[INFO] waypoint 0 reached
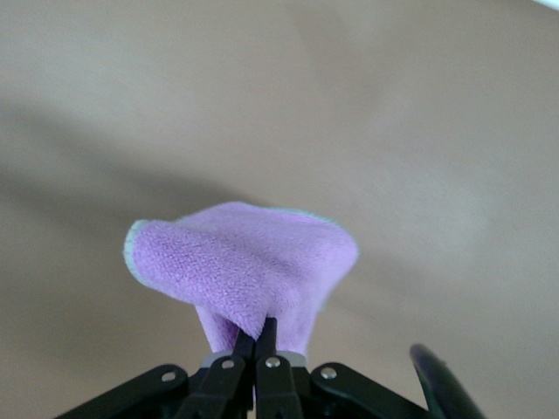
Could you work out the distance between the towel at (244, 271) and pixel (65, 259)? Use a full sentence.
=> A string stretched from the towel at (244, 271) to pixel (65, 259) would measure 0.45 m.
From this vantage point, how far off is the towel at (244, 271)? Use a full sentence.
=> Seen from the camera, the towel at (244, 271) lies at a depth of 0.16 m.
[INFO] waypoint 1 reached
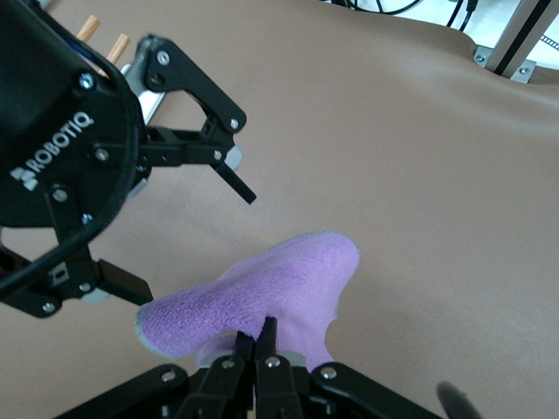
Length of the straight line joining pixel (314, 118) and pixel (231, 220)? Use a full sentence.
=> A string stretched from pixel (314, 118) to pixel (231, 220) would measure 0.20 m.
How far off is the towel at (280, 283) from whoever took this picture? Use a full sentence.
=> The camera sees the towel at (280, 283) at a depth of 0.16 m.
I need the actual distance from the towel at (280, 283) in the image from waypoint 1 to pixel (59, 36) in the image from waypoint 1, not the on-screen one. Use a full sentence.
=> The straight-line distance between the towel at (280, 283) in the image from waypoint 1 and pixel (59, 36) in the image from waypoint 1 is 0.14 m.
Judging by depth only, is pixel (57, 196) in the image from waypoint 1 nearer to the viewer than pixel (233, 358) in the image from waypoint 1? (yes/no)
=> No
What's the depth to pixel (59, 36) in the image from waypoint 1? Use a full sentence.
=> The distance between the camera and pixel (59, 36) in the image from waypoint 1 comes out to 0.13 m.
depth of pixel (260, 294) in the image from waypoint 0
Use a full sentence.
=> Pixel (260, 294) in the image from waypoint 0 has a depth from the camera of 0.15 m.
